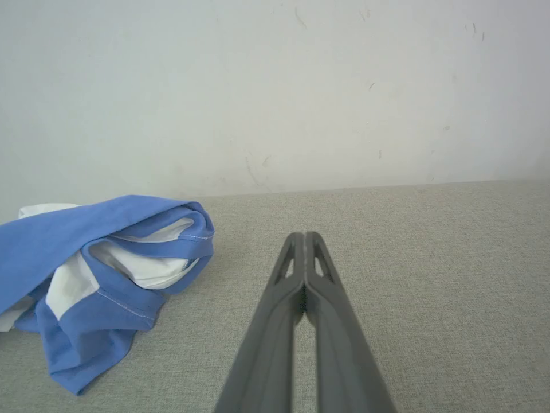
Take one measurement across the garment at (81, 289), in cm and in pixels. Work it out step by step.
Actual span ≈ 14.1 cm
Endpoints: (81, 206), (81, 392)
Span in pixels = 392 − 206 = 186 px
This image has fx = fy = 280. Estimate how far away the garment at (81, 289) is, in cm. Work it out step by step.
Depth = focal length × actual span ÷ span in pixels = 280 × 14.1 ÷ 186 = 21.2 cm
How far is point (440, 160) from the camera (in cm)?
58.4
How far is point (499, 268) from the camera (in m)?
0.271
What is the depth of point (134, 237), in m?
0.232
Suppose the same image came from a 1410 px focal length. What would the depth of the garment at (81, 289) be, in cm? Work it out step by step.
Depth = focal length × actual span ÷ span in pixels = 1410 × 14.1 ÷ 186 = 106.9 cm
